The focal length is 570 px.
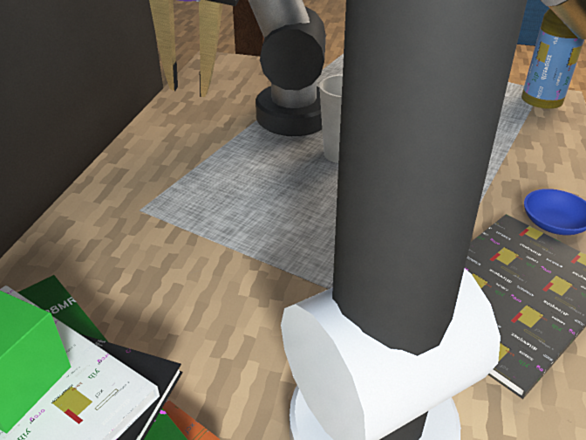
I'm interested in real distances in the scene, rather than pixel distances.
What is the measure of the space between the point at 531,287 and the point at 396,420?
30.1 centimetres

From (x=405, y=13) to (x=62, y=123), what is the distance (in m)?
0.741

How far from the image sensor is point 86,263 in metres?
0.620

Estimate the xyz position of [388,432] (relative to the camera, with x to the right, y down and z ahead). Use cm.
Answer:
(6.0, 13.3, 35.8)

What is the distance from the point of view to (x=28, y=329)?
0.359 m

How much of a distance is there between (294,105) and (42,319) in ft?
1.760

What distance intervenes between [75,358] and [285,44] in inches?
19.56

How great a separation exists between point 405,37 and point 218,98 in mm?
727

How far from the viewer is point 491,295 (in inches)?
22.46

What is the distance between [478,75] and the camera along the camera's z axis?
237mm

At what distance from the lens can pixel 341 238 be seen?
319 millimetres

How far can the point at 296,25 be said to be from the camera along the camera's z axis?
0.749 metres

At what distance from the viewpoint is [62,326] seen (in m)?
0.435

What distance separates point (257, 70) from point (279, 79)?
241 millimetres

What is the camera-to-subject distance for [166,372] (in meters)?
0.419

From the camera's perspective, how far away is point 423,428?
0.417 m

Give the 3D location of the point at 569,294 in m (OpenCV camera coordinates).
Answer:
(0.277, 0.075, 0.572)

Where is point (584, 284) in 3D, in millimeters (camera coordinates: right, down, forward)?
(298, 65, 584)
